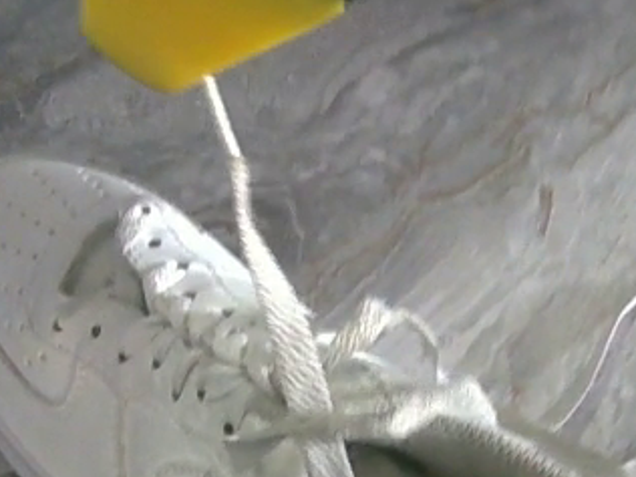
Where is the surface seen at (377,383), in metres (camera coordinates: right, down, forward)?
(0.014, 0.033, 0.179)

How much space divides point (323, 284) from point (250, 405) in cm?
12.9

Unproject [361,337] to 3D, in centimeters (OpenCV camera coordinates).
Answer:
(1.0, 2.3, 18.3)

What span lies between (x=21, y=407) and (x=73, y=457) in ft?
0.08

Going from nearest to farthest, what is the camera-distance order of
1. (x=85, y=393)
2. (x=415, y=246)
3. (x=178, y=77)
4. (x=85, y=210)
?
(x=178, y=77)
(x=85, y=393)
(x=85, y=210)
(x=415, y=246)

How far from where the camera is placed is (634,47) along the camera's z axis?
0.35 metres

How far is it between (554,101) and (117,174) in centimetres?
18.9

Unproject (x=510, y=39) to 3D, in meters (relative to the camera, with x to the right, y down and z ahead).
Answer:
(0.087, -0.090, 0.361)

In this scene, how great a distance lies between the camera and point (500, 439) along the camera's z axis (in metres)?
0.18

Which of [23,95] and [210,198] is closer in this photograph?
[210,198]

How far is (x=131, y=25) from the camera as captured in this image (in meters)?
0.11

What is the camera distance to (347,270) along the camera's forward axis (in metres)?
0.31

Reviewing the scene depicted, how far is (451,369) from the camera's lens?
11.16 inches

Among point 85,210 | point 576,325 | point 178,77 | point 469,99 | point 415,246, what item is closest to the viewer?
point 178,77

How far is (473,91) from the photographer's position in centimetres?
34.7

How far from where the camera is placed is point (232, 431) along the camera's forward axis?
183mm

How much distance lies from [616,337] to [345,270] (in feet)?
0.34

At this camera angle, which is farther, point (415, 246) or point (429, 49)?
point (429, 49)

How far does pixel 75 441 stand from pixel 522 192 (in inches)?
7.64

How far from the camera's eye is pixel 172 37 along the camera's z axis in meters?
0.11

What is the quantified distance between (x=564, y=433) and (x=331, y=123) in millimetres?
159

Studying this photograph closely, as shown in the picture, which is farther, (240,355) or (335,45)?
(335,45)

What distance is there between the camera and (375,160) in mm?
332
